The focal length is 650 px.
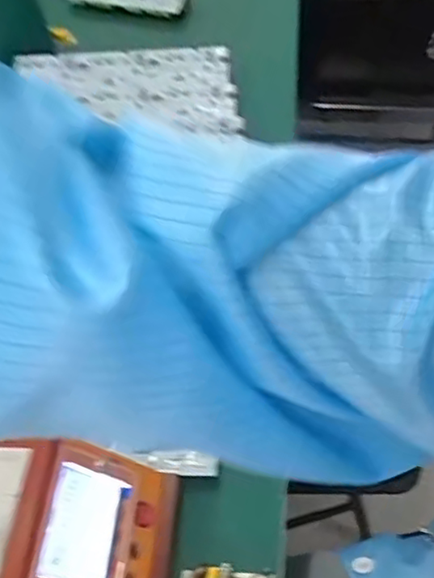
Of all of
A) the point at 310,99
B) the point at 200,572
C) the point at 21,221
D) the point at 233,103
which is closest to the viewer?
the point at 21,221

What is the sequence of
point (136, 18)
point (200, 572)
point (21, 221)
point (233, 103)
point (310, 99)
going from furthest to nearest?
point (310, 99), point (136, 18), point (233, 103), point (200, 572), point (21, 221)

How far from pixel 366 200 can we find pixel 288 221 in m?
0.026

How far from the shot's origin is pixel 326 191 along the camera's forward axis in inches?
7.99

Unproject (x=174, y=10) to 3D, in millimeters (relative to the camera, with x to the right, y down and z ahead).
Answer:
(-46, -341, 865)

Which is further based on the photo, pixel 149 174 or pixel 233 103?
pixel 233 103

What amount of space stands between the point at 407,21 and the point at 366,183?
3.192 feet

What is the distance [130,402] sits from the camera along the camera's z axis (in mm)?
211

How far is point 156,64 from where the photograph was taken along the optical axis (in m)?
0.772

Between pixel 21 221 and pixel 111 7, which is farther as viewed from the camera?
pixel 111 7

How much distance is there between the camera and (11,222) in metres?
0.188

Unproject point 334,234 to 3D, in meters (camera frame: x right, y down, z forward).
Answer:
(0.037, -0.017, 0.201)

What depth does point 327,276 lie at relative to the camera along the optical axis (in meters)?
0.201

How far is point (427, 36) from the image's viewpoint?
1.068 meters

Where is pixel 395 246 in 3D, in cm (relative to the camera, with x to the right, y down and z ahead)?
(5.5, -1.3, 19.5)

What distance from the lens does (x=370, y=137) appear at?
155.8 centimetres

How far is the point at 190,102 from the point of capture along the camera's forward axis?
73.3cm

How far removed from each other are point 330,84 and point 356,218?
104.6 cm

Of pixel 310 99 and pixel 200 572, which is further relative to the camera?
pixel 310 99

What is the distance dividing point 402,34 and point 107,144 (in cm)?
100.8

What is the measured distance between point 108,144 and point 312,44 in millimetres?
1002

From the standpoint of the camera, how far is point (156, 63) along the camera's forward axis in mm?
772
